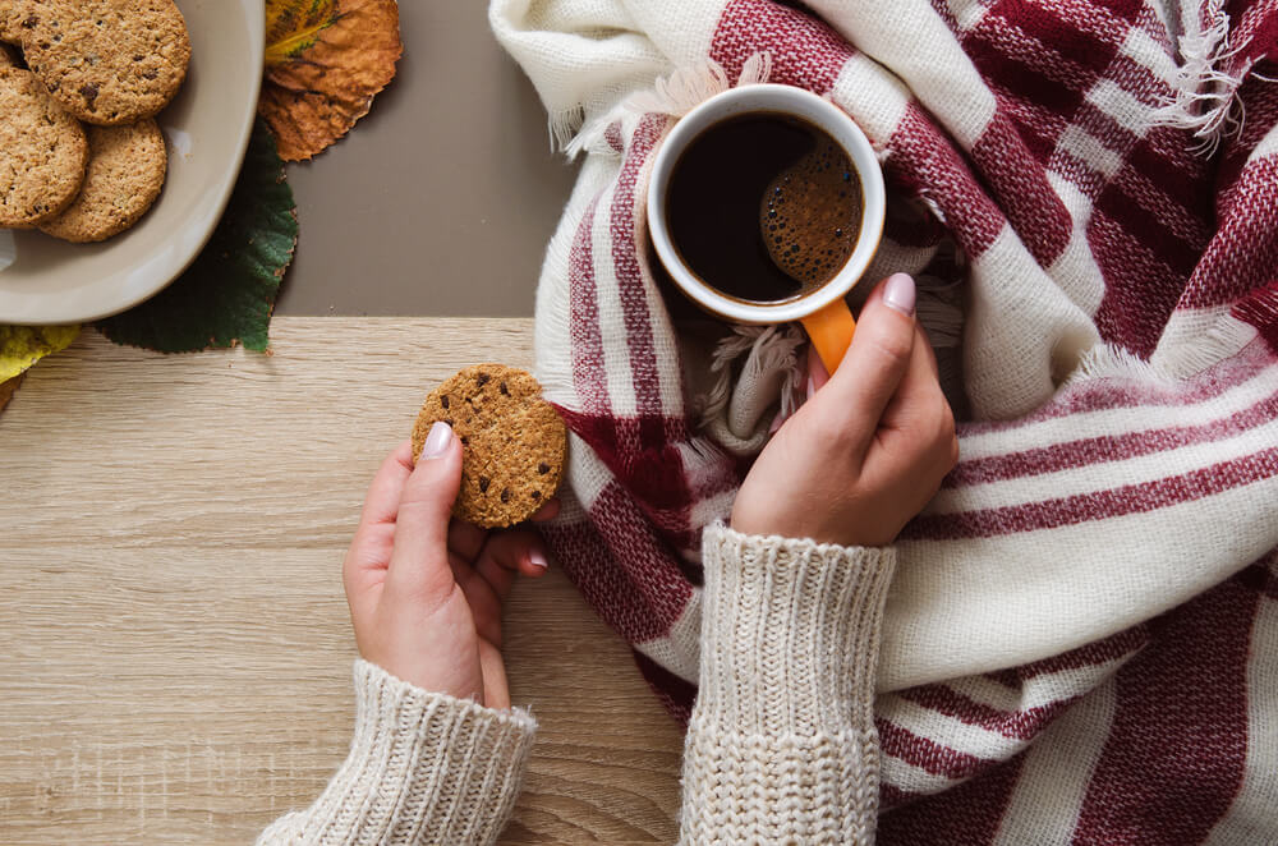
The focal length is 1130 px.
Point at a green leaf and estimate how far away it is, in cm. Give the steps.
Location: (225, 269)
Endpoints: (169, 350), (284, 174)
Size in pixels = sqrt((284 - 169)^2 + (350 - 174)^2) = 210 px
Physical size: about 8.7 cm
Depth = focal length * physical size / size in pixels = 1130 * 8.7 / 210 = 46.8 cm
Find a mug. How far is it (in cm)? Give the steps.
Location: (816, 300)
Endpoints: (731, 88), (833, 369)
Size in pixels = sqrt((833 - 731)^2 + (369 - 88)^2) = 299 px
Physical size: about 10.1 cm
Depth = focal length * physical size / size in pixels = 1130 * 10.1 / 299 = 38.2 cm
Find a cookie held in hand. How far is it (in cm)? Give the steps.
Location: (499, 442)
Endpoints: (470, 367), (525, 519)
Size in pixels = sqrt((525 - 470)^2 + (519 - 367)^2) = 162 px
Physical size: about 6.1 cm
Depth = focal length * physical size / size in pixels = 1130 * 6.1 / 162 = 42.5 cm
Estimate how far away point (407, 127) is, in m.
0.47
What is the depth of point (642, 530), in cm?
43.3
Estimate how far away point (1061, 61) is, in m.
0.41
